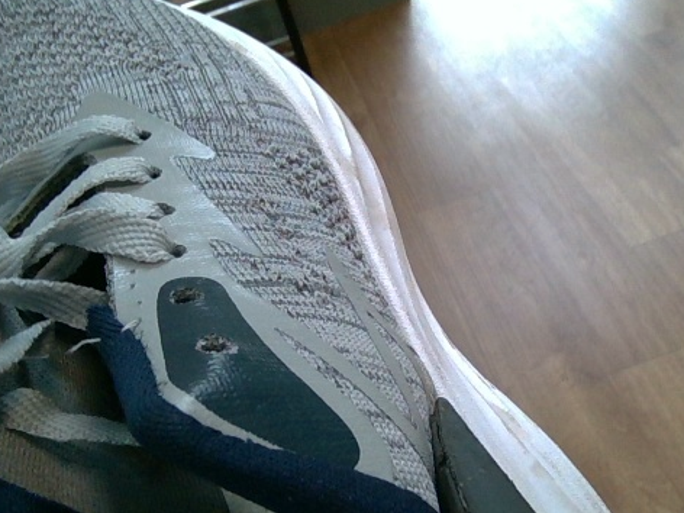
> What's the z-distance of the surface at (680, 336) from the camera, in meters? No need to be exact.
Its depth is about 0.61 meters.
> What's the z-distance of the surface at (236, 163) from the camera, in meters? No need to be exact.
Its depth is about 0.12 meters.
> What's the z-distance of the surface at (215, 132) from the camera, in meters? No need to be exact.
Its depth is about 0.13 meters.
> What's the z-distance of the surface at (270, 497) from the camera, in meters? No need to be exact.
Its depth is about 0.06 meters.
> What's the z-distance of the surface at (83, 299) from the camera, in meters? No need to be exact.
Its depth is about 0.09 meters.
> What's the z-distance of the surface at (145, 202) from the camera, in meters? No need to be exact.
Its depth is about 0.10 meters.
